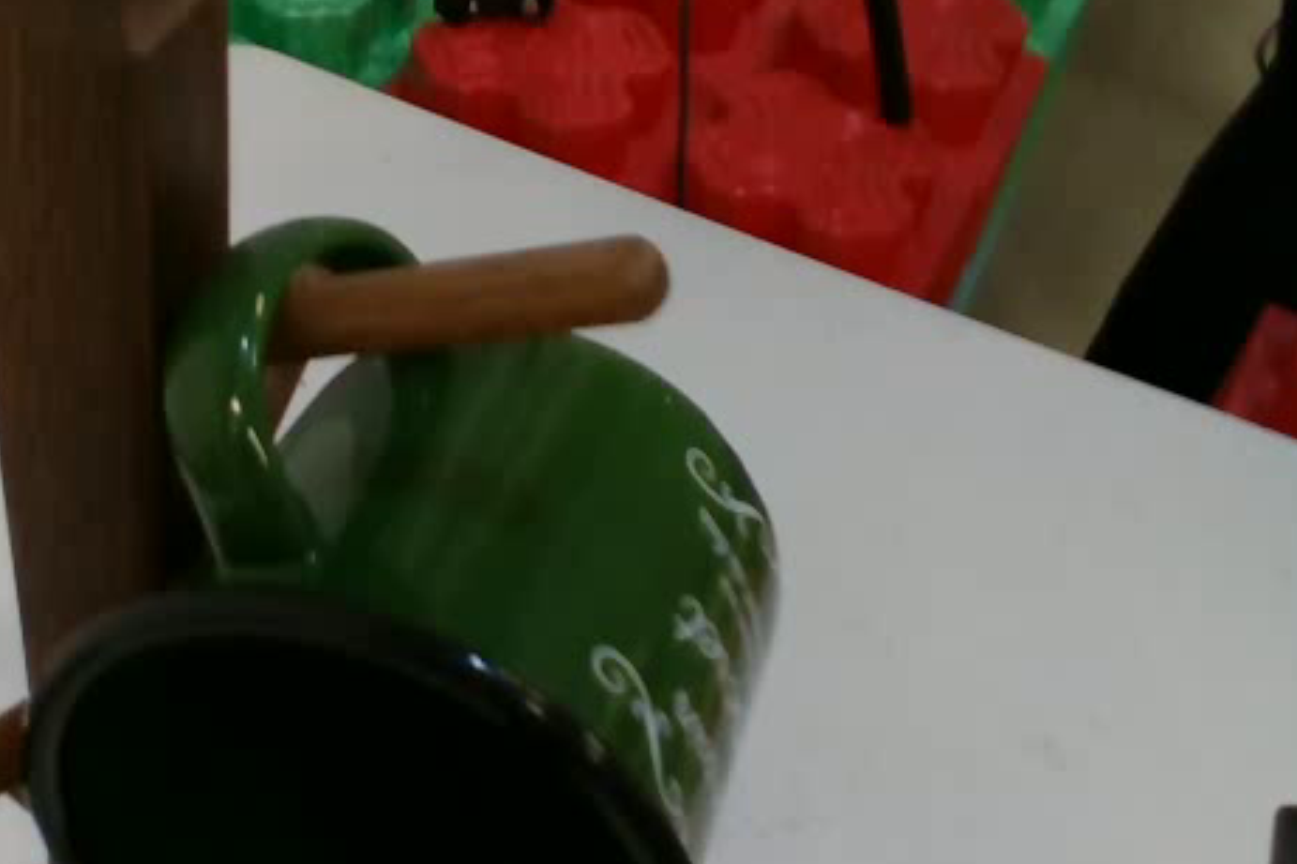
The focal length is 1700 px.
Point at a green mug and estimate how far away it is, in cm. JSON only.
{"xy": [519, 519], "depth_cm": 20.4}
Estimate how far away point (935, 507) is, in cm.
61.9
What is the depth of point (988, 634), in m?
0.578
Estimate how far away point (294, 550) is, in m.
0.195
